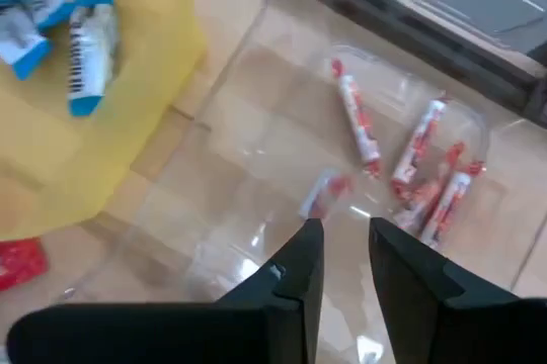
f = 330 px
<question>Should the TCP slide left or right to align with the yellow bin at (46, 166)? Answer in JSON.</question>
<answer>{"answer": "left"}</answer>
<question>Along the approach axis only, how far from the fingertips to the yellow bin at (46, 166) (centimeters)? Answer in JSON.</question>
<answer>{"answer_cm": 13.5}</answer>
